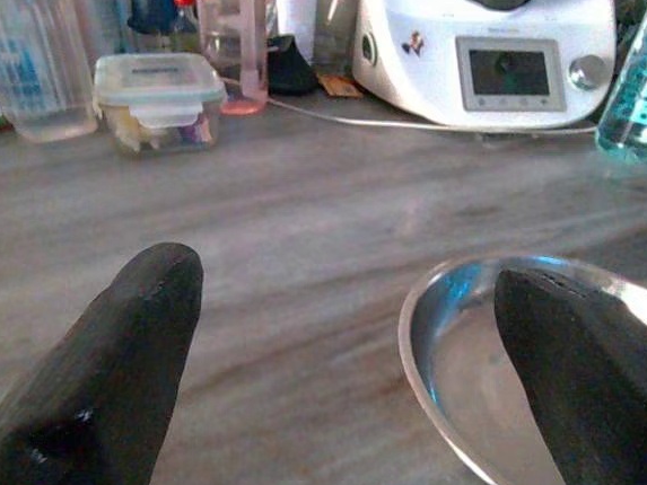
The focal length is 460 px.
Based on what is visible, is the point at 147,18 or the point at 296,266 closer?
the point at 296,266

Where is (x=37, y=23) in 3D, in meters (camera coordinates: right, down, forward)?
(-0.259, -0.199, 0.413)

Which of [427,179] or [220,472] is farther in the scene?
[427,179]

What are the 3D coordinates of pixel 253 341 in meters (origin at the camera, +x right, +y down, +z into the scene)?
(-0.036, 0.051, 0.235)

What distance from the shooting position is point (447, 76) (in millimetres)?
478

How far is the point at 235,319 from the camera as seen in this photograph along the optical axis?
0.246 metres

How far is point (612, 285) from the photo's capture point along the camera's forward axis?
24.3 centimetres

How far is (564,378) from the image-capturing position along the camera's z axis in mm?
77

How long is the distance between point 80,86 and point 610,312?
496 millimetres

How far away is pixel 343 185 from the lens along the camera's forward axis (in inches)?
15.31

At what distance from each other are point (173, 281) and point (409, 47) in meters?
0.457

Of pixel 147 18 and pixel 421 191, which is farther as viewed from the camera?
pixel 147 18

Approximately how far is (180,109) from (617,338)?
37.4cm

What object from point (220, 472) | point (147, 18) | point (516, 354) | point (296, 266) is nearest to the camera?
point (516, 354)

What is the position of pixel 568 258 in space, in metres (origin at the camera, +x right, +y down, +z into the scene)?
(0.172, 0.011, 0.321)

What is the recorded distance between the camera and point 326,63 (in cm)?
63.3

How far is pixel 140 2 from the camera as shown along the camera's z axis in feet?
1.779

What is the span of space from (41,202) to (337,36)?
1.462 ft

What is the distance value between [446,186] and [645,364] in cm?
34.7

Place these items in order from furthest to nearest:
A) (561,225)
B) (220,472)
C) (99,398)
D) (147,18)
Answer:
(147,18)
(561,225)
(220,472)
(99,398)

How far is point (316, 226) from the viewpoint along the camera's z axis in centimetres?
33.2

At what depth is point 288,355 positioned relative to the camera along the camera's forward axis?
0.228 m

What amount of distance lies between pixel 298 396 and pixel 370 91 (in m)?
0.485
